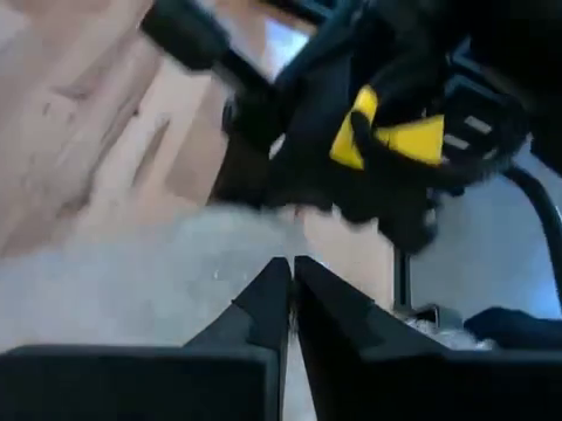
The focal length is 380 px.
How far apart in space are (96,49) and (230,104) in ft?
0.868

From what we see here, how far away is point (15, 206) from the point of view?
259 mm

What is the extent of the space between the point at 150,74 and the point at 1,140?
0.520 feet

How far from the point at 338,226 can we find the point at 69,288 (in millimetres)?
241

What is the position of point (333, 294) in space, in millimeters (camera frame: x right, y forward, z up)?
(11, 83, -18)

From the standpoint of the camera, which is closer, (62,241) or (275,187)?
(275,187)

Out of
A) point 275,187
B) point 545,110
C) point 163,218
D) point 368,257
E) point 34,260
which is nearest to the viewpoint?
point 545,110

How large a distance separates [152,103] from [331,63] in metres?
0.243

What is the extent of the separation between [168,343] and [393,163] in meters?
0.199

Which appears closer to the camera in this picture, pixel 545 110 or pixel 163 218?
pixel 545 110

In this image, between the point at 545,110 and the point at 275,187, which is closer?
the point at 545,110

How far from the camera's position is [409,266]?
15.56 inches

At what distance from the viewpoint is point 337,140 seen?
14.7 centimetres

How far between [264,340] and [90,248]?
0.246 m

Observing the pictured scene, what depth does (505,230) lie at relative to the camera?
1.434 meters

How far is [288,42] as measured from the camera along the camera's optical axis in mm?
515

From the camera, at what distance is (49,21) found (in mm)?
364

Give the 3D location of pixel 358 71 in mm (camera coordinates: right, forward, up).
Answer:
(34, 173, 62)

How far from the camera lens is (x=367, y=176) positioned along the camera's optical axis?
144 millimetres

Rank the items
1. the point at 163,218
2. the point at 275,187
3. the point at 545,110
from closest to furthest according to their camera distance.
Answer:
the point at 545,110, the point at 275,187, the point at 163,218

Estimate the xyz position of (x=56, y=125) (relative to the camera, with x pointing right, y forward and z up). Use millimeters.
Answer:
(-190, 306, 72)

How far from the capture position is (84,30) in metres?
0.377

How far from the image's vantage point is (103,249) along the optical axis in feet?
0.885
